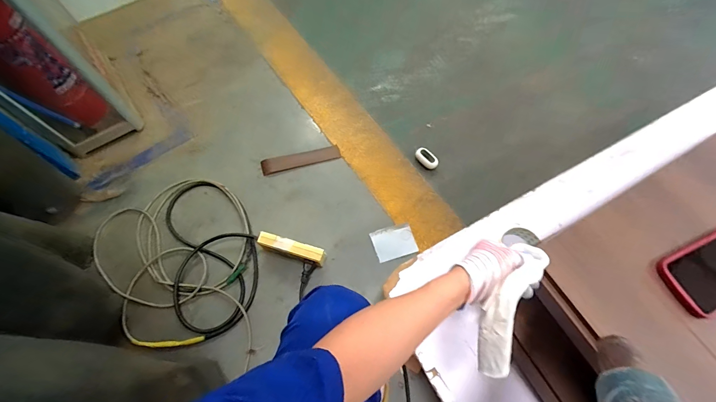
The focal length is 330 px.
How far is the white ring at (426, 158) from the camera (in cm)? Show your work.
Edges: (417, 149), (436, 168)
Actual size ≈ 7.9 cm
Apparent size = √((436 − 417)² + (168 − 149)²) = 27 px
Depth = focal length × actual size / apparent size = 330 × 7.9 / 27 = 96.6 cm
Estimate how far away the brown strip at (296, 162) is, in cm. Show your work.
Edges: (261, 168), (338, 150)
Actual size ≈ 23.9 cm
Apparent size = √((338 − 261)² + (168 − 150)²) = 79 px
Depth = focal length × actual size / apparent size = 330 × 23.9 / 79 = 99.8 cm
